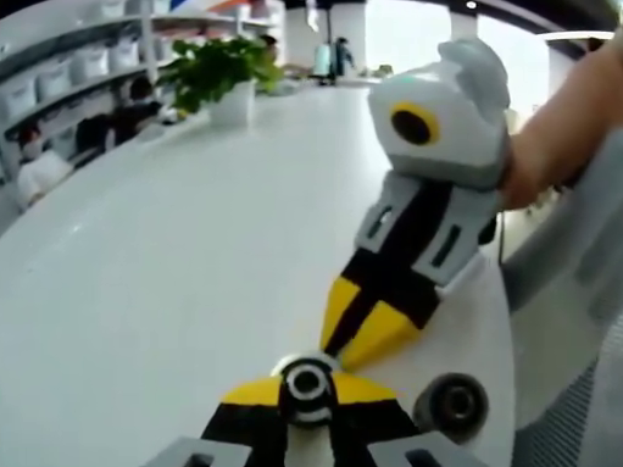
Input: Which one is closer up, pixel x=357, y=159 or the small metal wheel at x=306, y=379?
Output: The small metal wheel at x=306, y=379 is the nearer one.
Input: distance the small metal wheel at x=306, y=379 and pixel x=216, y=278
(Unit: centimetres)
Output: About 12.1 centimetres.
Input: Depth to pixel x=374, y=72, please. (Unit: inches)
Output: 131.8 inches or so.
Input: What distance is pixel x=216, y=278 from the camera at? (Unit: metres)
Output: It's about 0.202 metres away.
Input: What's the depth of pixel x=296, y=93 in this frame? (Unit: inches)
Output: That's 51.4 inches.
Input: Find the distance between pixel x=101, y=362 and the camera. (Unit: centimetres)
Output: 13.0 centimetres from the camera.
